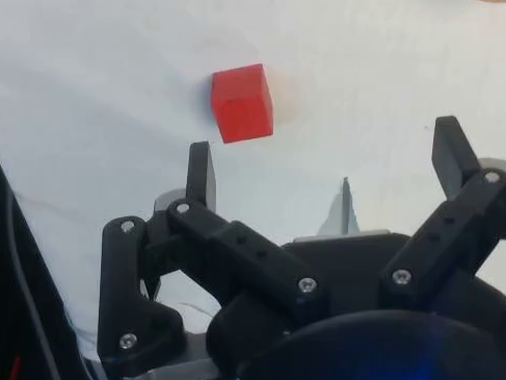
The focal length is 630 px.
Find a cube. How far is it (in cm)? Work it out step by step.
Pixel: (242, 104)
Endpoints: (234, 69), (248, 139)
Apparent size = sqrt((248 - 234)^2 + (139 - 69)^2) = 71 px
Physical size ≈ 6.8 cm
Distance from the camera = focal length * physical size / apparent size = 630 * 6.8 / 71 = 60.3 cm
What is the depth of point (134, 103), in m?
0.64
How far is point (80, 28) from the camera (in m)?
0.58
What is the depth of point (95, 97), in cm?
63.3
